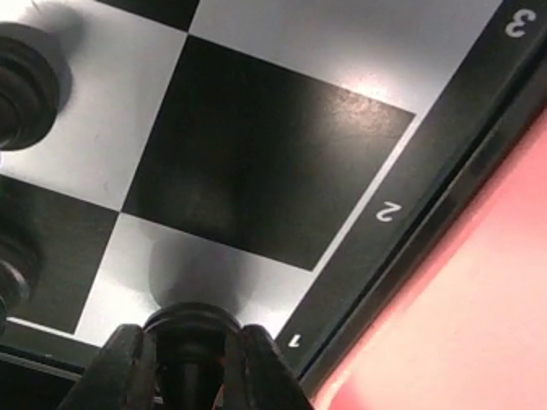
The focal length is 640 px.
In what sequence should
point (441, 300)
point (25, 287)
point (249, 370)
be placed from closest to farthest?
point (249, 370)
point (25, 287)
point (441, 300)

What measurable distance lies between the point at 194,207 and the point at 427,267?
0.124 ft

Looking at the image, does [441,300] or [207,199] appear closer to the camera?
[207,199]

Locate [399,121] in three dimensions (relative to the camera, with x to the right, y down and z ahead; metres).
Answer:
(0.016, -0.011, 0.086)

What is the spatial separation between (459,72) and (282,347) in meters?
0.058

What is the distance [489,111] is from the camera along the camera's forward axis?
8.6cm

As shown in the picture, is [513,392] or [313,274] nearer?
[313,274]

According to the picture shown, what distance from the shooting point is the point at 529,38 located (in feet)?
0.258

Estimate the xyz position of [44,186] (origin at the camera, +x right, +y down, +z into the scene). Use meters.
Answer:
(-0.034, -0.003, 0.092)

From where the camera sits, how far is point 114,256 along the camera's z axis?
0.101 m

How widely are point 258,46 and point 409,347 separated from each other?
0.264 feet

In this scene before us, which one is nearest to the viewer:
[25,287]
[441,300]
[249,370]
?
[249,370]

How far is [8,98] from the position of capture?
7.4 centimetres

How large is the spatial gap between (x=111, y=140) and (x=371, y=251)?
0.140 feet

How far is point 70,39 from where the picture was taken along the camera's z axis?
3.01 inches

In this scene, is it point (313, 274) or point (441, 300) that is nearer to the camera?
point (313, 274)

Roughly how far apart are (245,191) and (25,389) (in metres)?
0.104

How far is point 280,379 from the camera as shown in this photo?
0.074m

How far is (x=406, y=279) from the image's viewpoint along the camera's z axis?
106 mm

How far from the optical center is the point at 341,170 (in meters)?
0.091

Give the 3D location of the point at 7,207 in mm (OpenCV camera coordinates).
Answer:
(-41, 1, 94)

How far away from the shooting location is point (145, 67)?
0.079 metres

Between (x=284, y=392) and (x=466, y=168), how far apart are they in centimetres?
4.0
